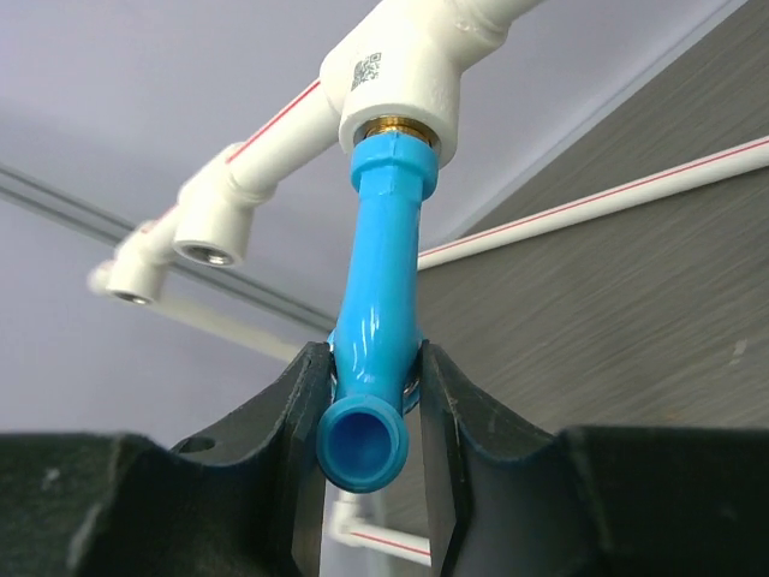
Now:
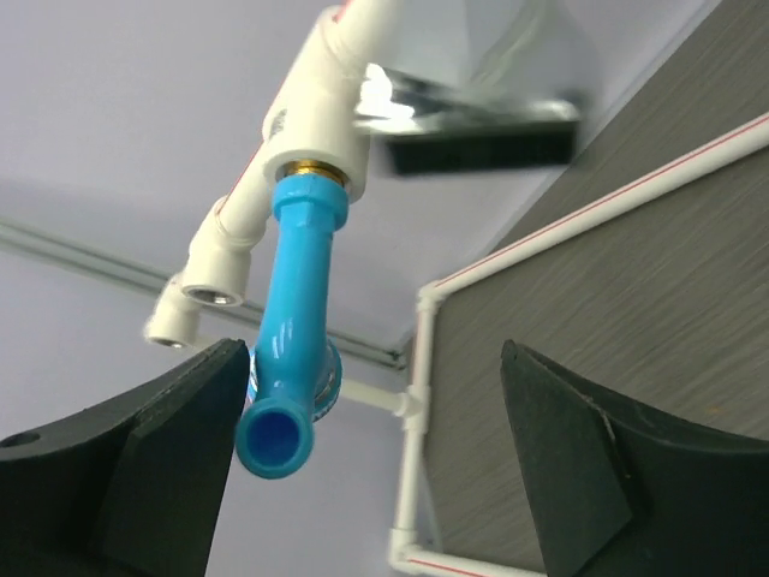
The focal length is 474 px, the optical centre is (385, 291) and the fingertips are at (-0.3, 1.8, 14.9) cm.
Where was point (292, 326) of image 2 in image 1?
[379, 312]
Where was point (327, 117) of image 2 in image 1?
[428, 70]
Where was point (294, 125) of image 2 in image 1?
[391, 75]
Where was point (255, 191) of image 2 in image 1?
[285, 142]
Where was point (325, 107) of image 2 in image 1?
[427, 57]
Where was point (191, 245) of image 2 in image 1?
[182, 193]
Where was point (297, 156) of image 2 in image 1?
[389, 112]
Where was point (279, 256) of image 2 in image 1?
[360, 229]
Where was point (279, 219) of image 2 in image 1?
[358, 185]
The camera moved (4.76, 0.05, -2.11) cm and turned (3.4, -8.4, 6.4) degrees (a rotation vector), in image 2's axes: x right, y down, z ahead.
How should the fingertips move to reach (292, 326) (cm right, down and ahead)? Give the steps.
Match in image 1: (379, 312)
Lens distortion: small
With the camera's turn undone = (379, 312) rotated by (-3.4, 8.4, -6.4) degrees = (453, 337)
Parallax in x = 453 - 292 = 161 px
Pixels from centre = 453 - 385 = 68 px
Depth = (focal length * move right - pixels from centre * move ahead) / parallax = (474 * 4.76 - 68 * (-2.11)) / 161 = (2256.24 - (-143.48)) / 161 = 2399.72 / 161 = 14.9 cm
Right of the camera = (x - centre x) * depth / focal length = (292 - 385) * 14.9 / 474 = -2.9 cm
Down from the camera = (y - centre y) * depth / focal length = (326 - 291) * 14.9 / 474 = 1.1 cm
Offset = (right, down, depth) - fingertips = (-2.9, 1.1, 14.9) - (-0.3, 1.8, 14.9) = (-2.6, -0.7, 0.0) cm
Is that point where the fingertips would close? maybe
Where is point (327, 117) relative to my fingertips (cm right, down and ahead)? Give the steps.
Match in image 1: (428, 70)
Lens distortion: small
With the camera's turn undone = (428, 70) rotated by (-3.4, 8.4, -6.4) degrees = (474, 92)
Parallax in x = 474 - 327 = 147 px
Pixels from centre = 474 - 385 = 89 px
Depth = (focal length * move right - pixels from centre * move ahead) / parallax = (474 * 4.76 - 89 * (-2.11)) / 147 = (2256.24 - (-187.79)) / 147 = 2444.03 / 147 = 16.6 cm
Right of the camera = (x - centre x) * depth / focal length = (327 - 385) * 16.6 / 474 = -2.0 cm
Down from the camera = (y - centre y) * depth / focal length = (117 - 291) * 16.6 / 474 = -6.1 cm
Offset = (right, down, depth) - fingertips = (-2.0, -6.1, 16.6) - (-0.3, 1.8, 14.9) = (-1.7, -7.9, 1.7) cm
Is that point where the fingertips would close? no
